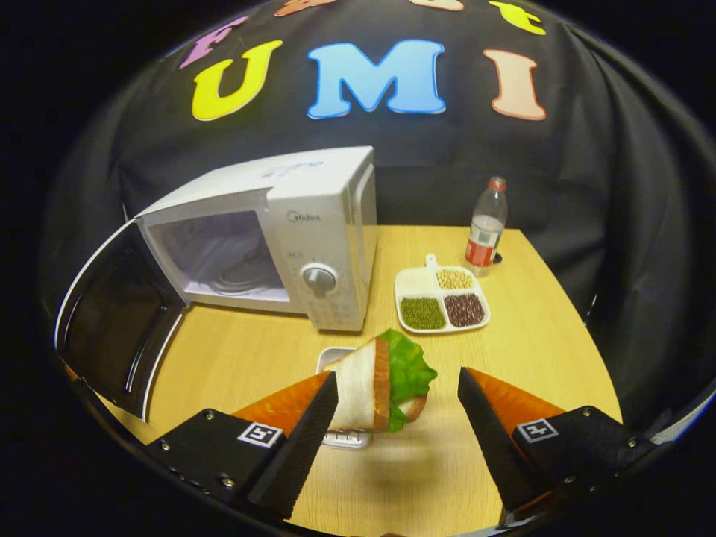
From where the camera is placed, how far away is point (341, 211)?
230 millimetres

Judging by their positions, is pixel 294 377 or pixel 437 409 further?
pixel 294 377

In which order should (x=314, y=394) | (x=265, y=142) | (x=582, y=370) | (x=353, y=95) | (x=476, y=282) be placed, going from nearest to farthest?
(x=314, y=394) < (x=582, y=370) < (x=476, y=282) < (x=353, y=95) < (x=265, y=142)

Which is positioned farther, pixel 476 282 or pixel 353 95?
pixel 353 95

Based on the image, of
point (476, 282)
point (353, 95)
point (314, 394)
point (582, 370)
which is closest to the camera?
point (314, 394)

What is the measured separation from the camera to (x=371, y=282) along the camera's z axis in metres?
0.458

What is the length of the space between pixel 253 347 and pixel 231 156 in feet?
1.895

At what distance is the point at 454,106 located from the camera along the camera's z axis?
440mm

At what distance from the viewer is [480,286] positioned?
41.2cm

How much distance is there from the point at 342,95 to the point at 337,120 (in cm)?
8.6

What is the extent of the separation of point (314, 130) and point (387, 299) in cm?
51.5

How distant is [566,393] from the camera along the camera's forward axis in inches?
7.86

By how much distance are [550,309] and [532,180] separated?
437 millimetres

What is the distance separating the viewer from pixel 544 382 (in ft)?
0.751

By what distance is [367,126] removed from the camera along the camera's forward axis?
0.513 metres

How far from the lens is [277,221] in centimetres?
23.8

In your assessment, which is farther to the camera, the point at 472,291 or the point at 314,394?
the point at 472,291

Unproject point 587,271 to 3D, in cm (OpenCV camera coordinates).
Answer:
(78.5, 0.7, 54.2)

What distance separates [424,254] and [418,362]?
0.361m

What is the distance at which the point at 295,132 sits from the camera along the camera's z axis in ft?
1.734

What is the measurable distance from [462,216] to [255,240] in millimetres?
568

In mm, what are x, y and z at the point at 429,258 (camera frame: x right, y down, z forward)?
(149, -24, 481)

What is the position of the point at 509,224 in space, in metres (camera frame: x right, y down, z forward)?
(0.444, -0.155, 0.595)
